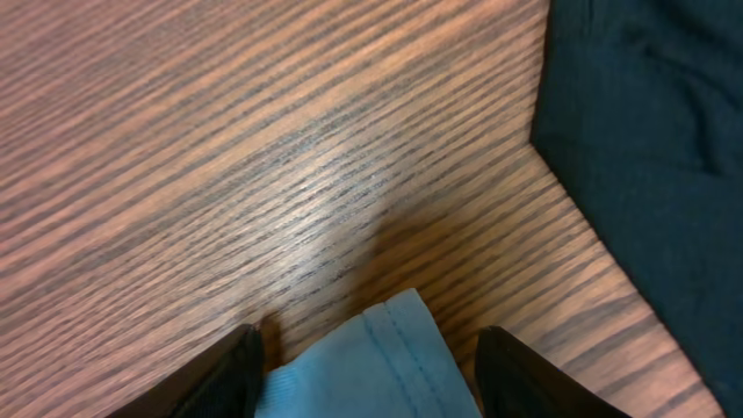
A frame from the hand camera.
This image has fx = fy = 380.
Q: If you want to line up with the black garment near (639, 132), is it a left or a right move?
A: Right.
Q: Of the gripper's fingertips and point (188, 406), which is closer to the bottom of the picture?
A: Point (188, 406).
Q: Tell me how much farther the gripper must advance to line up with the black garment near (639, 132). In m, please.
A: 0.031 meters.
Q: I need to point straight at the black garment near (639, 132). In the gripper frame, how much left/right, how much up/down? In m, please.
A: 0.075 meters to the right, then 0.047 meters up.
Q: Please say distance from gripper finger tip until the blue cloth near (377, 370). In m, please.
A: 0.006 meters.
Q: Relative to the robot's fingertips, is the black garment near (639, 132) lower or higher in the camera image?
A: Higher.
